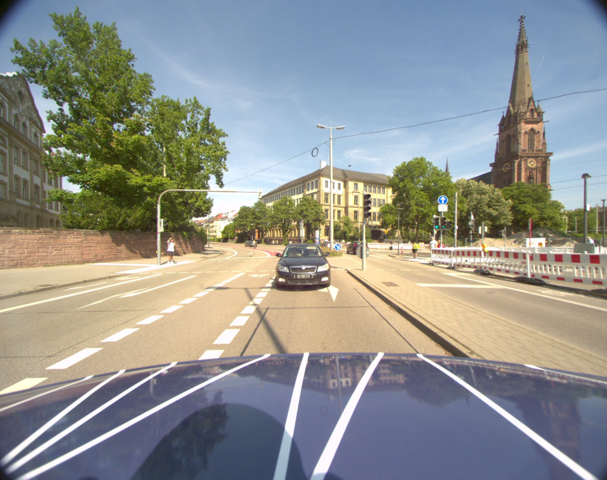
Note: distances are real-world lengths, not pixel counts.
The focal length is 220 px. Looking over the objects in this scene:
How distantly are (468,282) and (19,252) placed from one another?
22.8 metres

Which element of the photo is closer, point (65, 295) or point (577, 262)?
point (577, 262)

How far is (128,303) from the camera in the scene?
6.32 metres

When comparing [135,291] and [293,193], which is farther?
[293,193]

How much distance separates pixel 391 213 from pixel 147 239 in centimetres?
4763

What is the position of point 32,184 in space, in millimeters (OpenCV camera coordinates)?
(-39734, -8056, 33136)

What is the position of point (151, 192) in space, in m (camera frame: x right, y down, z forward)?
(-12.01, -3.73, 17.66)

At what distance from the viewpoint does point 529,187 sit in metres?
61.7

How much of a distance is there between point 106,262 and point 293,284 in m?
17.3

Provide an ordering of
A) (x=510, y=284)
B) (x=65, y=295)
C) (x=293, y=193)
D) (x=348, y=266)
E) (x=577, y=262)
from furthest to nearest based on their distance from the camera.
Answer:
(x=293, y=193) → (x=348, y=266) → (x=510, y=284) → (x=65, y=295) → (x=577, y=262)

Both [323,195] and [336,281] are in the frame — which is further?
[323,195]

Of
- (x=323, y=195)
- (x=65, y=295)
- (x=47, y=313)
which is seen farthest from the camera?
(x=323, y=195)

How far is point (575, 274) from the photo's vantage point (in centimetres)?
1037

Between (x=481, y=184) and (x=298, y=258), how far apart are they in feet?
195

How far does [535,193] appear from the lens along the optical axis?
2435 inches

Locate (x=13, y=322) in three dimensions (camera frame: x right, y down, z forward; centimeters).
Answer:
(-654, 186, 506)

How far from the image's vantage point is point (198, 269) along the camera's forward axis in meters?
13.7

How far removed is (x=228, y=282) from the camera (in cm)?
911

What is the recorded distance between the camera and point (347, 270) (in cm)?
1165

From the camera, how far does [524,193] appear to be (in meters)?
63.1

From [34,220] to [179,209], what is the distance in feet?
95.3

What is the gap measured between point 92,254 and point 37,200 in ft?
113

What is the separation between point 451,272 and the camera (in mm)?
11624
